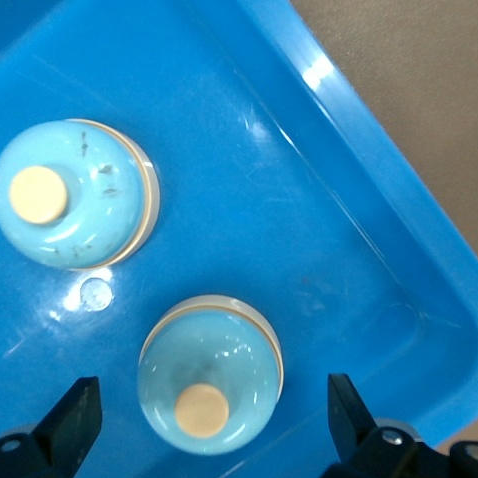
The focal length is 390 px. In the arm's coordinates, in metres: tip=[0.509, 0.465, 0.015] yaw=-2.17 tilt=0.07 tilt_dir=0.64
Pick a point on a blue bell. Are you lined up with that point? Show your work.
Blue bell: pixel (208, 376)
Where the gripper would land: (213, 382)
Error right in the image: about 0.001 m
Error up in the image: about 0.011 m
Image right, in the arm's axes = (cos(yaw), sin(yaw)) = (cos(-2.17), sin(-2.17)) = (-0.564, -0.826)
Image up, in the arm's axes = (-sin(yaw), cos(yaw)) = (0.826, -0.564)
Move = error right * image right + error up * image up = 0.001 * (-0.564, -0.826) + 0.011 * (0.826, -0.564) = (0.009, -0.007) m
New position = tip + move = (0.509, 0.465) + (0.009, -0.007) = (0.518, 0.458) m
Length of the move = sqrt(0.009^2 + (-0.007)^2) = 0.011 m
Lined up (within 0.02 m)? 0.011 < 0.02, so yes
